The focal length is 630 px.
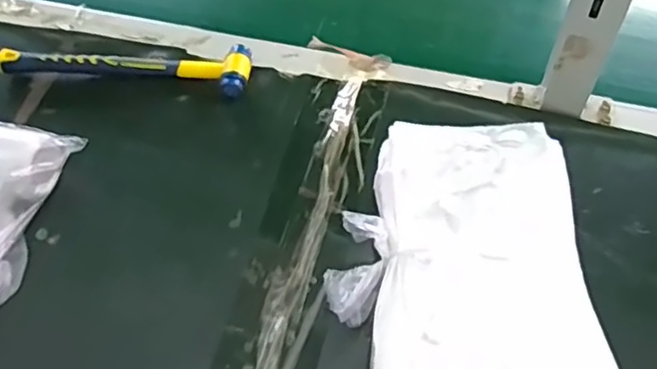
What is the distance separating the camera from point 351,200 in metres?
0.549

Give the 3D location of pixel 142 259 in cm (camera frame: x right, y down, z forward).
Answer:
(-15.2, 6.1, 53.9)

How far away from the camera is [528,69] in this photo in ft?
2.145

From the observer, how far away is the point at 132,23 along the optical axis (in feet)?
2.290

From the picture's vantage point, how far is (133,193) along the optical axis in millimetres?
571

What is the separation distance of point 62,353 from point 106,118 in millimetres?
225

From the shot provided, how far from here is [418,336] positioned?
1.416 ft

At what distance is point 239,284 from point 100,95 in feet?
0.819

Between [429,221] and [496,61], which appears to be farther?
[496,61]

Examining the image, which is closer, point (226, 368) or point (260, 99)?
point (226, 368)

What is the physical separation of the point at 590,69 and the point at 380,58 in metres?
0.210

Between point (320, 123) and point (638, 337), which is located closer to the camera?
point (638, 337)

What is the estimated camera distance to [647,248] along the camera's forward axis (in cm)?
51.5

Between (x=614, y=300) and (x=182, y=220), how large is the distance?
0.362 metres

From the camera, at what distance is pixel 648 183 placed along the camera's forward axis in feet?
1.791

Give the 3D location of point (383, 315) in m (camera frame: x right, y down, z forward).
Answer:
(0.040, 0.092, 0.452)

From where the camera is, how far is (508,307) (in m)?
0.442

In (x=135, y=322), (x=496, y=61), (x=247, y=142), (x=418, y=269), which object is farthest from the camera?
(x=496, y=61)

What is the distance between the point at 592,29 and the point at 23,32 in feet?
1.877

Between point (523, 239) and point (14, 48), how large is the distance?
0.533 metres

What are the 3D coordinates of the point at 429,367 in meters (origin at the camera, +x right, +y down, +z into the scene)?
(0.069, 0.123, 0.428)

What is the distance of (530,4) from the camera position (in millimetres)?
709

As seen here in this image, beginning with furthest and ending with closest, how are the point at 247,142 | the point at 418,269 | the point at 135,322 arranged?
1. the point at 247,142
2. the point at 135,322
3. the point at 418,269
